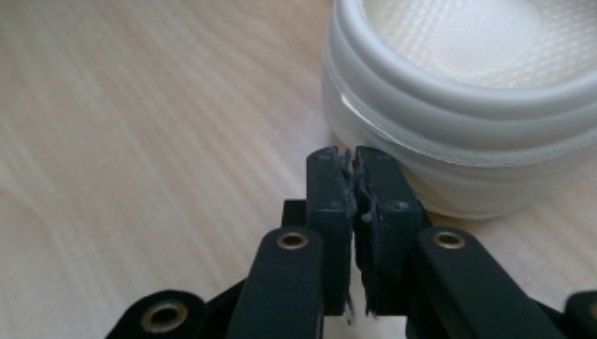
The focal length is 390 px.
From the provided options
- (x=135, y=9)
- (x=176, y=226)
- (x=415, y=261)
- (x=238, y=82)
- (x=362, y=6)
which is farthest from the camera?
(x=135, y=9)

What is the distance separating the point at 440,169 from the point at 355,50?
3.5 cm

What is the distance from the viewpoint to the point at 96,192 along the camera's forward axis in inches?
5.96

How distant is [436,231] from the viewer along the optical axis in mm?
71

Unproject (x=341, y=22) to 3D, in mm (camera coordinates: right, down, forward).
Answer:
(11, -37, 96)

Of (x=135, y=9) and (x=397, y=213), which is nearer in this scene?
(x=397, y=213)

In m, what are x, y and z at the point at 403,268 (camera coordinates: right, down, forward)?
(0.021, 0.019, 0.075)

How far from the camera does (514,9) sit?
0.402 ft

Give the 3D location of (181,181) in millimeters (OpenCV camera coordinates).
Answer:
(-44, 5, 149)

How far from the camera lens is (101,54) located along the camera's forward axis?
0.182m

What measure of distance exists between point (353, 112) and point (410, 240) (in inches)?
1.56

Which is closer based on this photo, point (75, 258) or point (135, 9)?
point (75, 258)

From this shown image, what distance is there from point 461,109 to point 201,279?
99 millimetres

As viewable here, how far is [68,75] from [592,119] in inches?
7.79

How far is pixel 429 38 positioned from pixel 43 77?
0.169m

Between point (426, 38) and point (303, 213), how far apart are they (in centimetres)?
7.2

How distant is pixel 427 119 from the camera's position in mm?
83

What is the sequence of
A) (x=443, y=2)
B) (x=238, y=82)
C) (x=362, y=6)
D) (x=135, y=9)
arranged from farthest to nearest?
1. (x=135, y=9)
2. (x=238, y=82)
3. (x=443, y=2)
4. (x=362, y=6)

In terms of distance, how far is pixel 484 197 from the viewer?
0.312ft

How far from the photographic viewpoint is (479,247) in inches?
2.65

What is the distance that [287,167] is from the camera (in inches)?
5.79

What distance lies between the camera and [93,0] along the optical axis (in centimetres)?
19.8

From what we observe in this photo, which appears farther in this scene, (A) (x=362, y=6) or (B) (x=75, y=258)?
(B) (x=75, y=258)
